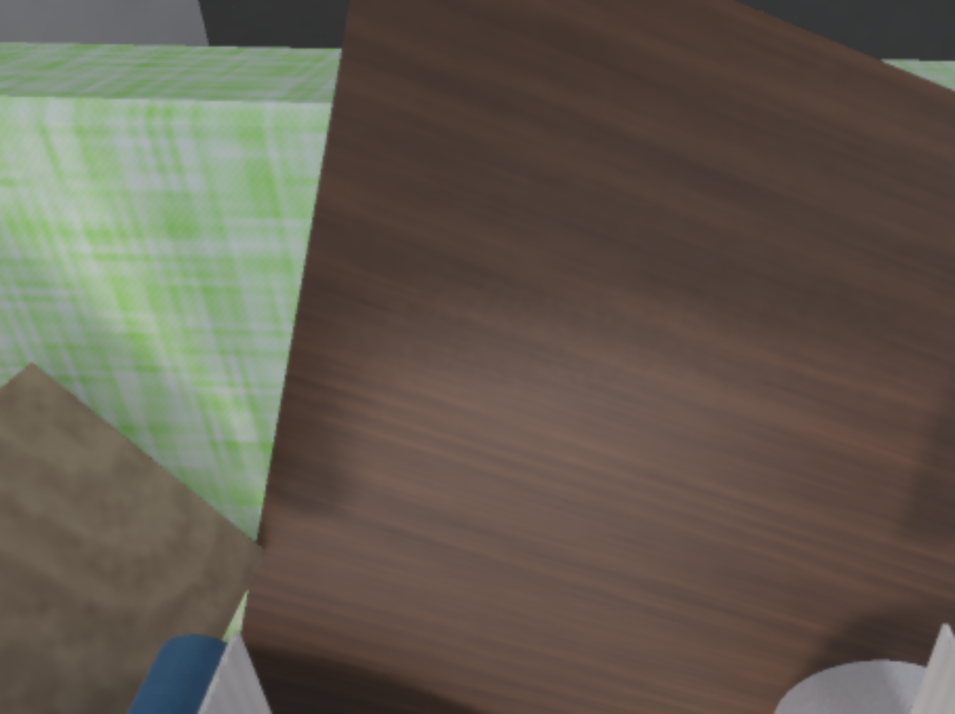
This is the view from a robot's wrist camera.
Do I correct left or right to get aligned with the block? That's left.
The gripper tips — how far from the spot at pixel column 753, row 112? Measure in millimetres. About 67mm from the spot at pixel column 753, row 112.
Along the tool's pointing axis, how far past the tip is the block? Measure in millimetres. Estimated 6mm.
